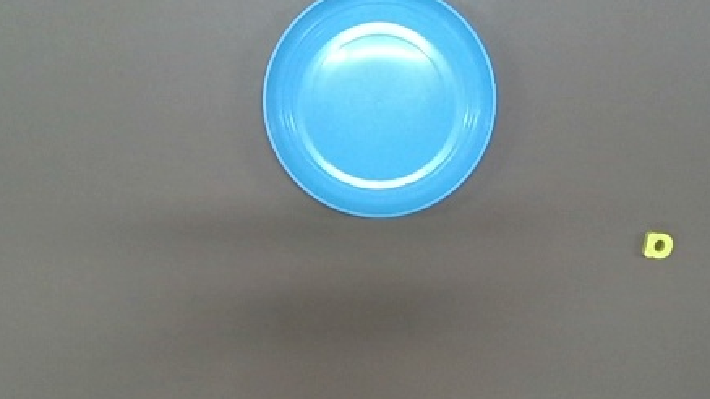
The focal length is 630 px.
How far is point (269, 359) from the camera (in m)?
0.597
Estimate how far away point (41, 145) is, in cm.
55.7
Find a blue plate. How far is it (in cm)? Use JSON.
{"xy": [380, 93], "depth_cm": 54.9}
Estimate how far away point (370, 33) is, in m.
0.539
